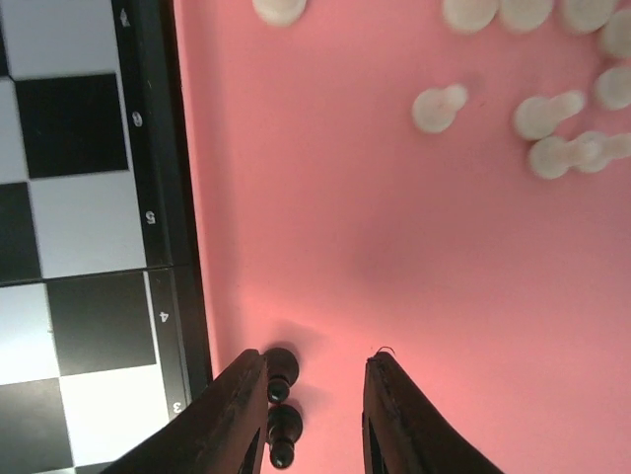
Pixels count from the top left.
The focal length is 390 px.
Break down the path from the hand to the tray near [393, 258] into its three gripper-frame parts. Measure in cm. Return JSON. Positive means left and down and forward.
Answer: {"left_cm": -2.7, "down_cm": -0.1, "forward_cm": 5.8}
